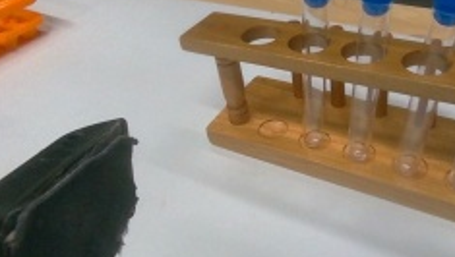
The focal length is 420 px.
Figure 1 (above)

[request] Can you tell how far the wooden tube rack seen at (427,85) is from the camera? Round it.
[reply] 17 centimetres
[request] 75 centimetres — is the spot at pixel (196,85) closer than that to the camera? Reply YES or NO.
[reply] YES
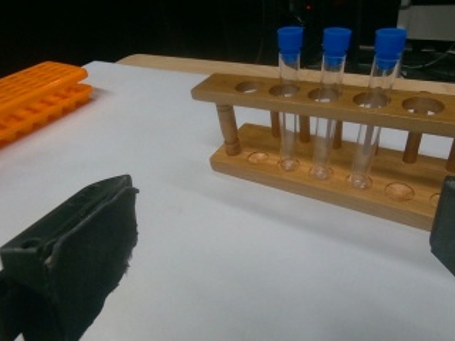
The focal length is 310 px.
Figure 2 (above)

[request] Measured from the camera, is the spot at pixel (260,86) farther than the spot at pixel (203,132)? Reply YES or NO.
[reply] NO
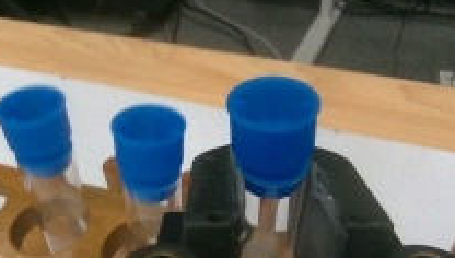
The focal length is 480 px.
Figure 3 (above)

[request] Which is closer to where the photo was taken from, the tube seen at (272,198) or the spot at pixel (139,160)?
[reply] the tube seen at (272,198)
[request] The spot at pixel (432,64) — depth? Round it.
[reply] 148 centimetres
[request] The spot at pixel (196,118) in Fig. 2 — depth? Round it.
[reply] 39 centimetres
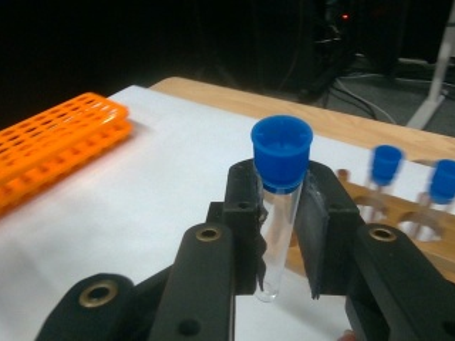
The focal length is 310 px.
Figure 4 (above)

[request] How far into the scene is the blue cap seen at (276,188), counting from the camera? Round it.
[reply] 7 centimetres
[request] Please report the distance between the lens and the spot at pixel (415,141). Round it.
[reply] 38 centimetres
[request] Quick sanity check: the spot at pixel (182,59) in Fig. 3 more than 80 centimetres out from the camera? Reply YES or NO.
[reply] NO
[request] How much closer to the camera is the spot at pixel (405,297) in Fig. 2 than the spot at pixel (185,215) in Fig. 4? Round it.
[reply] 16 centimetres
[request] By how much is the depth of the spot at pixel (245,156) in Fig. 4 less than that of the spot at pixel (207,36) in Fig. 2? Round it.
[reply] 118 centimetres
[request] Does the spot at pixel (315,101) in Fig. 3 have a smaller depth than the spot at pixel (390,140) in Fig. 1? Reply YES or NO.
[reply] YES
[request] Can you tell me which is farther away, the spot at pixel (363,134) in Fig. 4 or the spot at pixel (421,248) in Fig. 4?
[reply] the spot at pixel (363,134) in Fig. 4
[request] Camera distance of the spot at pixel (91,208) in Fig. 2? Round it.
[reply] 7 centimetres
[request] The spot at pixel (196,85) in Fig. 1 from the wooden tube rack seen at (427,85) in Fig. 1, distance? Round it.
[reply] 22 centimetres
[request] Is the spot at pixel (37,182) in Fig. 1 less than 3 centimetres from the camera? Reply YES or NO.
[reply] NO
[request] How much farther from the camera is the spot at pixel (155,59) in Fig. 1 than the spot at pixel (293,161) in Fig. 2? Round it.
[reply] 15 centimetres
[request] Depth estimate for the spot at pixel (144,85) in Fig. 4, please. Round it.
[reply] 142 centimetres
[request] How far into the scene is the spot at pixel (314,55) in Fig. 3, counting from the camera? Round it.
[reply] 150 centimetres
